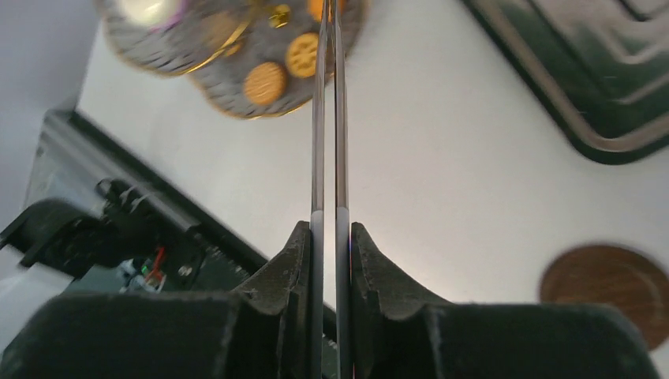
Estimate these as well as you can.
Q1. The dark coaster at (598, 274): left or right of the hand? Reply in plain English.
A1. To reach the dark coaster at (598, 274), the hand has to go right.

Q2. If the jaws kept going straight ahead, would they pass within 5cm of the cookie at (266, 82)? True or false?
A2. False

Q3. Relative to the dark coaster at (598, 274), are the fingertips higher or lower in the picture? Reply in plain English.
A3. In the picture, the fingertips appear higher than the dark coaster at (598, 274).

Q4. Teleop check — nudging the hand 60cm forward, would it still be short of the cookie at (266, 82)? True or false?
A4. False

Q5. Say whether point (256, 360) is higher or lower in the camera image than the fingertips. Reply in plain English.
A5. Point (256, 360) is lower in the camera image.

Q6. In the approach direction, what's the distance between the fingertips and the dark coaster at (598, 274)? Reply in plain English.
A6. The approach depth from the fingertips to the dark coaster at (598, 274) is about 3.4cm.

